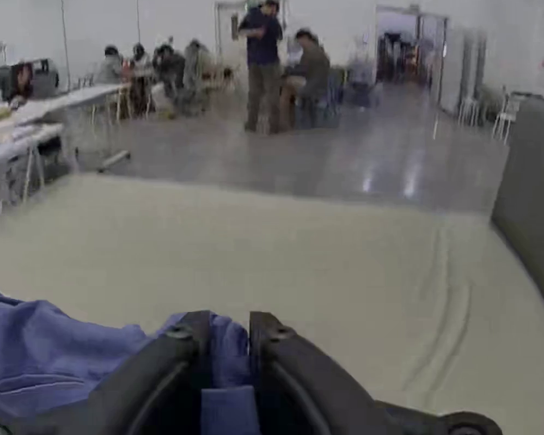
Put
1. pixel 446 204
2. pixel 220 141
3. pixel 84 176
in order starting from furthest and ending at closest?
pixel 220 141
pixel 446 204
pixel 84 176

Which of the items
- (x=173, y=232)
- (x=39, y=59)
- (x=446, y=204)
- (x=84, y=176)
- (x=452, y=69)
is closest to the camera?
(x=173, y=232)

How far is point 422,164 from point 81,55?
26.894 ft

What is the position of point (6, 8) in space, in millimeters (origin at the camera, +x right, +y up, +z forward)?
(-7924, 6225, 5441)

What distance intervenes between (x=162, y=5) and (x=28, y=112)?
229.86 inches

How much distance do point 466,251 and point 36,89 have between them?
322.6 cm

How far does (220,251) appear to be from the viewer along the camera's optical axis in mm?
909

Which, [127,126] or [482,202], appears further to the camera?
[127,126]

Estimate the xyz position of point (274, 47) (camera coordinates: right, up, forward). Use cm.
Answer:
(7.9, 196.9, 325.5)

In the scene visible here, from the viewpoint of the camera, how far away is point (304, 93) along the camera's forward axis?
3.678 meters

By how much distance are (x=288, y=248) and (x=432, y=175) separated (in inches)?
104.50

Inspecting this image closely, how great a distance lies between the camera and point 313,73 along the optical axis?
357.7cm

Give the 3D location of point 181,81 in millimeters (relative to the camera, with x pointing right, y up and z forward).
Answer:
(-1307, 1997, 4124)

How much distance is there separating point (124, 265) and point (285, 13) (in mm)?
6569

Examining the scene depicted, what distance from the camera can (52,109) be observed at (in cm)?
163.0

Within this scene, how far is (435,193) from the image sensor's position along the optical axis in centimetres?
262.4

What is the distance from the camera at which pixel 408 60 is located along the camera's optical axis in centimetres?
628.4

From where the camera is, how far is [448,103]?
18.548ft

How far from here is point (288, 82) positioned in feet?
11.880

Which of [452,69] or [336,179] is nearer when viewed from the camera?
[336,179]

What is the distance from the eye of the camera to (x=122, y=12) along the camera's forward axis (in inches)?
224.38

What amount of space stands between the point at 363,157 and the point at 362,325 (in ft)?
9.403
